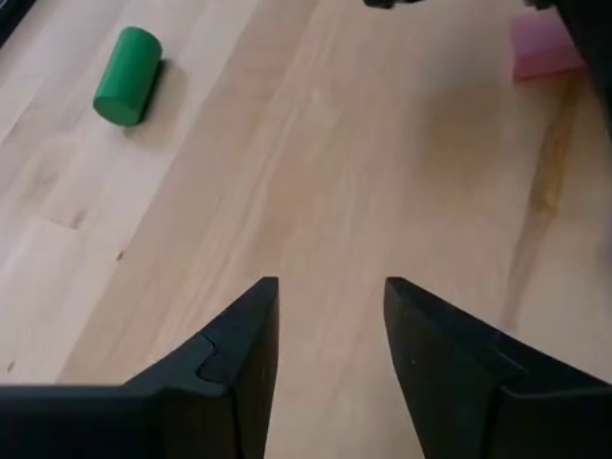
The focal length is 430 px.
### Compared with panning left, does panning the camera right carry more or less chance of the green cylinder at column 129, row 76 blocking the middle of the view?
less

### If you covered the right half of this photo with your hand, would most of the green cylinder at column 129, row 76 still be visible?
yes

